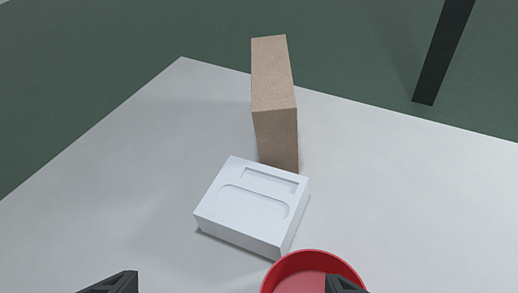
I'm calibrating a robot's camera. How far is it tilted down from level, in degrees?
Approximately 48 degrees.
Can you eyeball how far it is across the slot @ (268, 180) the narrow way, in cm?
Approximately 2.1 cm.
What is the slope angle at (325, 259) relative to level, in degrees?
Approximately 86 degrees.
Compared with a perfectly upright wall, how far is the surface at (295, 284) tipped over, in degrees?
Approximately 90 degrees.
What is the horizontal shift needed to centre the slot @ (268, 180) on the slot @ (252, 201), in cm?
Approximately 4.1 cm.
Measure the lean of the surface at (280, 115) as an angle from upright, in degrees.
Approximately 0 degrees.
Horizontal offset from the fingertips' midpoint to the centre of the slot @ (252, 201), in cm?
Approximately 18.1 cm.
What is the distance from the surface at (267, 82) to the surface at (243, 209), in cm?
Approximately 17.9 cm.
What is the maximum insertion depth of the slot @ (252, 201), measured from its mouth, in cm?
Approximately 0.4 cm.
